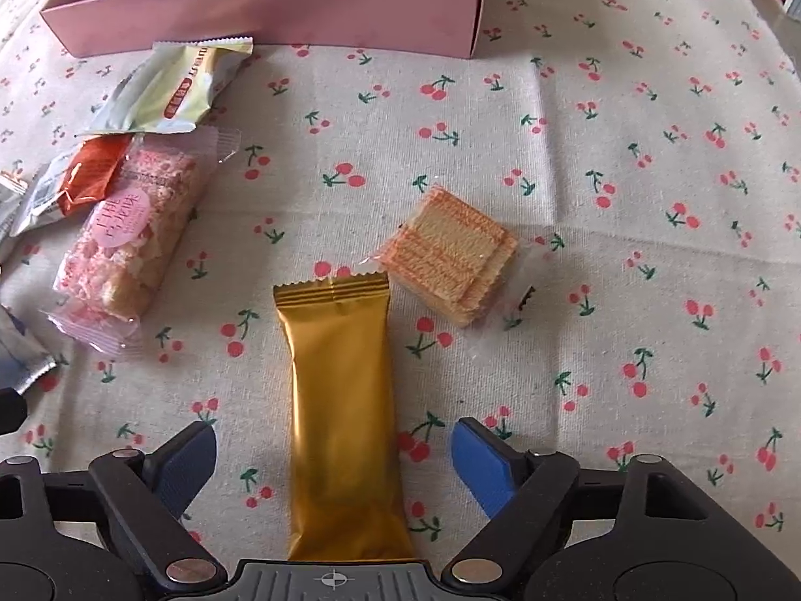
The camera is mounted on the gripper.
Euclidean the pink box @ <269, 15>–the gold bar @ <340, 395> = 190 millimeters
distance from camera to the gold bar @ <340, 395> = 135 millimeters
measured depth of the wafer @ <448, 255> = 158 millimeters
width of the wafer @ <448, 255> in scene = 38 millimeters
